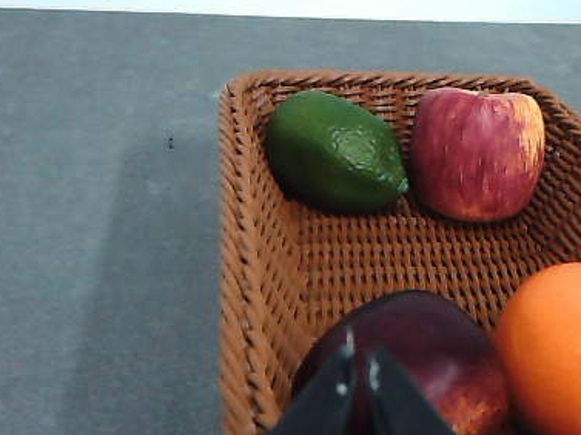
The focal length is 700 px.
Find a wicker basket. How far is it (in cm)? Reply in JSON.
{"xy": [301, 264], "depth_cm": 33.8}
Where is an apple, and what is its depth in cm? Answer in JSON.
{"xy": [478, 144], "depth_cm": 34.2}
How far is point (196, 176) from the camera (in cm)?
42.4
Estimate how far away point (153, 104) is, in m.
0.508
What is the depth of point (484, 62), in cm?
64.7
